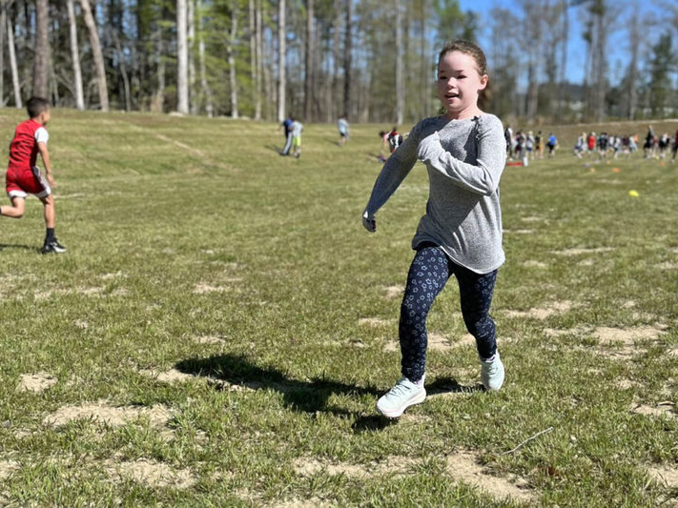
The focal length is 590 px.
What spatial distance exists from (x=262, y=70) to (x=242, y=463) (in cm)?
5444

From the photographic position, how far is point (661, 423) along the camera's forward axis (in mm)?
3503

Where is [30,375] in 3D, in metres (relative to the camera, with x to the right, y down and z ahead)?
(-2.12, 0.84, 4.01)

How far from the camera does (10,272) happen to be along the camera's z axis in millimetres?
6924

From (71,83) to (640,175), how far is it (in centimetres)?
4381

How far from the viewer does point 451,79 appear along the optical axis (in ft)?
10.7

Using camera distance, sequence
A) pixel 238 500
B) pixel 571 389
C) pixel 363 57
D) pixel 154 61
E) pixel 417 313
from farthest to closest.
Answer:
pixel 363 57 > pixel 154 61 > pixel 571 389 > pixel 417 313 > pixel 238 500

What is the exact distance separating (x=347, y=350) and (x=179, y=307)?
1.94m

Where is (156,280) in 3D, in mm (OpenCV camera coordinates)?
(-2097, 307, 6749)

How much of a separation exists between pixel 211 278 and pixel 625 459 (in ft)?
16.2

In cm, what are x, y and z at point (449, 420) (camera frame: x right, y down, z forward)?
(66, 100, 355)

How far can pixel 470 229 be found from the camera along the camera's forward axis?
3.35 m

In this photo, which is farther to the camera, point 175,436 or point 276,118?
point 276,118

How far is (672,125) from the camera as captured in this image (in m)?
51.5

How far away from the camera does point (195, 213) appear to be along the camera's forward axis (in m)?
12.3

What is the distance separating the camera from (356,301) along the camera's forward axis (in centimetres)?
619

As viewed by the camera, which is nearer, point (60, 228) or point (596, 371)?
point (596, 371)

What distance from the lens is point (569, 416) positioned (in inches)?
141

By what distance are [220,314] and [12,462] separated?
2735 mm

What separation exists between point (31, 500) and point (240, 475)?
3.11ft

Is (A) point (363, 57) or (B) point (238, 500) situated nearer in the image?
(B) point (238, 500)

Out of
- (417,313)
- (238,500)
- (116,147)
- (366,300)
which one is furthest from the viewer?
(116,147)

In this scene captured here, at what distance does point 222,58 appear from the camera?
1843 inches
